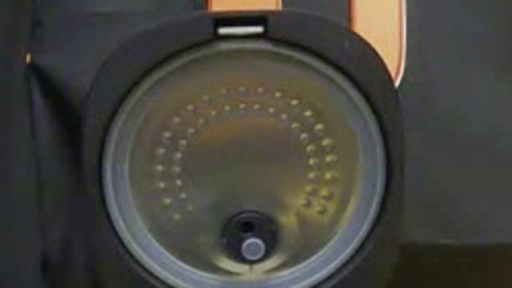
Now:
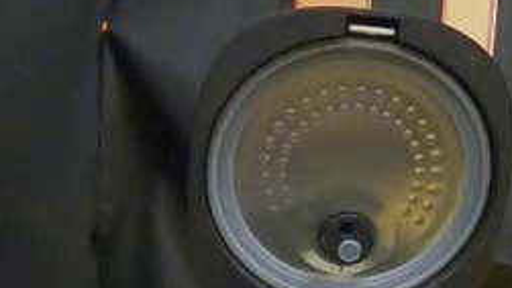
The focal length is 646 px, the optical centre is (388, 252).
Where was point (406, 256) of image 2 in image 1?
[315, 248]
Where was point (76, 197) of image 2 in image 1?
[23, 226]
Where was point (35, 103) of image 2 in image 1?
out of view
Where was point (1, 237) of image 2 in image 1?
out of view
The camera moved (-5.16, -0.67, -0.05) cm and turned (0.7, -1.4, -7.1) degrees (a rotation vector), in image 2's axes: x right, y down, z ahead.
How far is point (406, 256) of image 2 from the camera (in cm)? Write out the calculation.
In image 1: (315, 248)
Lens distortion: small
Corrected for the turn = (315, 248) rotated by (-0.7, 1.4, 7.1) degrees = (331, 248)
Disparity in x = 331 − 406 = -75 px
Pixels from centre = 331 − 388 = -57 px
Depth = (focal length × move right − pixels from centre × move ahead) / disparity = (646 × (-5.16) − (-57) × (-0.05)) / (-75) = (-3333.36 − 2.85) / (-75) = -3336.21 / (-75) = 44.5 cm
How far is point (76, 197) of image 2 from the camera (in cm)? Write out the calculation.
In image 1: (23, 226)
Lens distortion: too large to triangulate
Depth ≈ 79.8 cm
